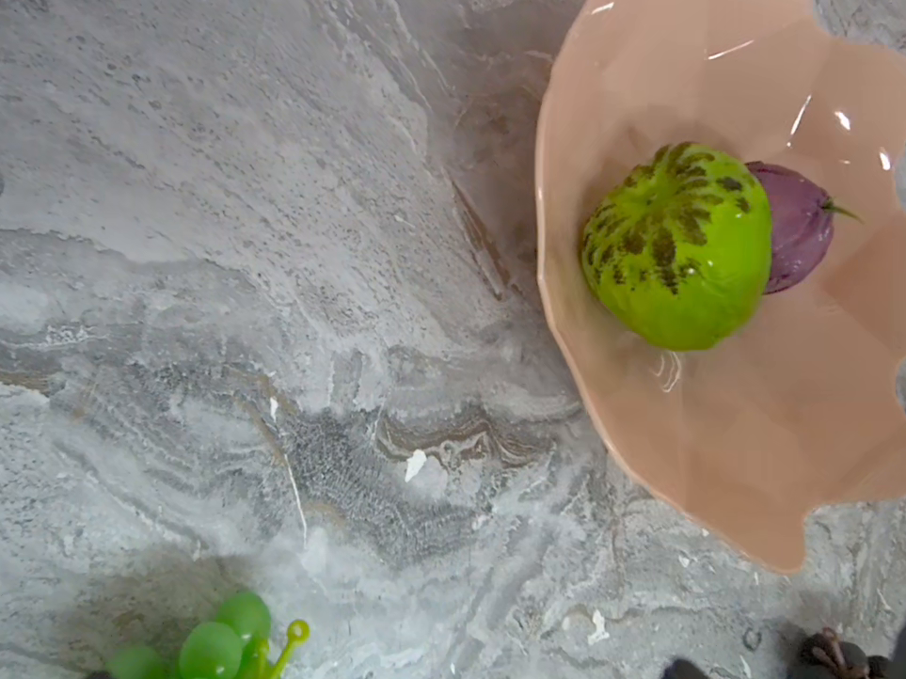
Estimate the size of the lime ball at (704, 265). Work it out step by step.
True span ≈ 6.9 cm
Edge pixels: (622, 183), (752, 313)
Span in the image = √((752 − 622)² + (313 − 183)²) = 184 px
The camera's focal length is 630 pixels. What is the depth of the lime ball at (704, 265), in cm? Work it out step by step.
Distance from the camera = focal length × true span ÷ span in the image = 630 × 6.9 ÷ 184 = 23.6 cm
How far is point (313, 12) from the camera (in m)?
0.251
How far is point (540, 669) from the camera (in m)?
0.274
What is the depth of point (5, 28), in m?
0.206
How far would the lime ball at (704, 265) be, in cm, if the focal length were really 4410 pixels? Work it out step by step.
Distance from the camera = focal length × true span ÷ span in the image = 4410 × 6.9 ÷ 184 = 165.4 cm
